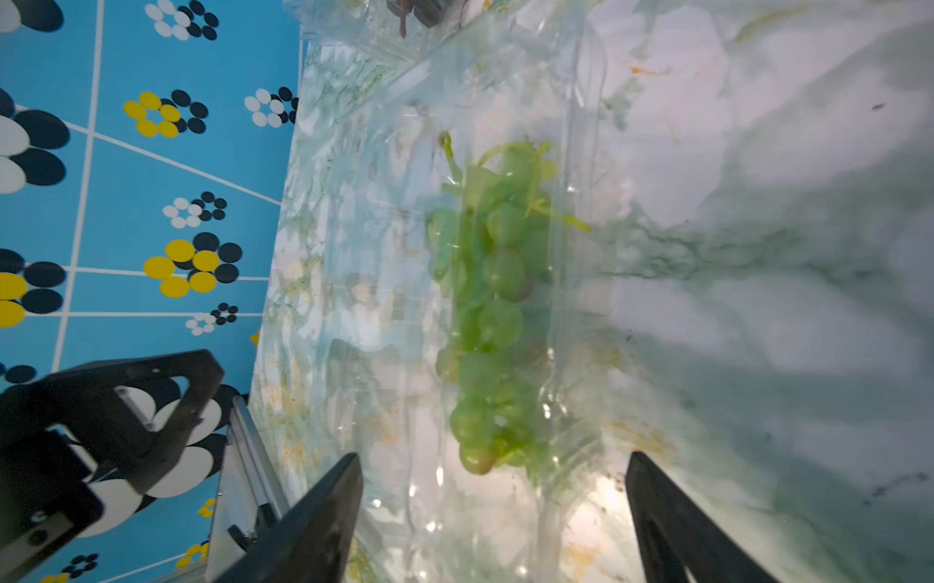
1. Is the container @ <436, 389> less than 2 in from where the fingers end?
a) Yes
b) No
b
